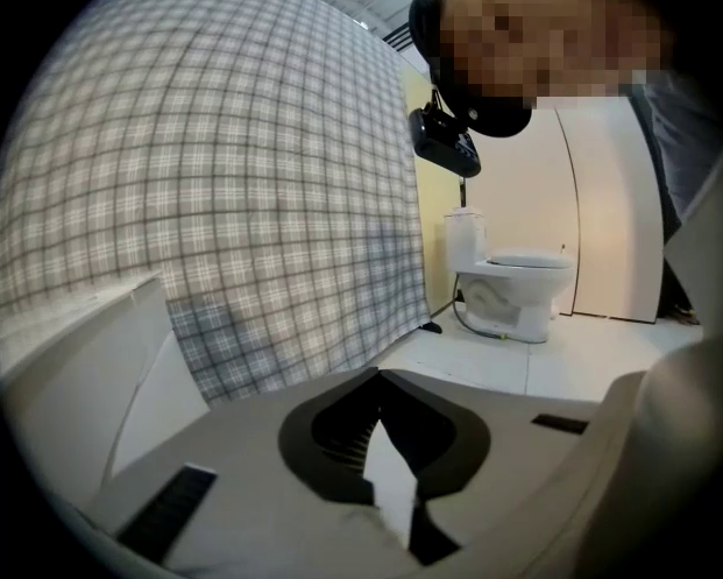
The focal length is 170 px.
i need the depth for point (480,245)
Roughly 73.3 cm.

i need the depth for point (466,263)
Roughly 75.3 cm.

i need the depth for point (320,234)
Roughly 46.1 cm.

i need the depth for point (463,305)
Roughly 107.4 cm.

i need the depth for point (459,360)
Roughly 65.9 cm.

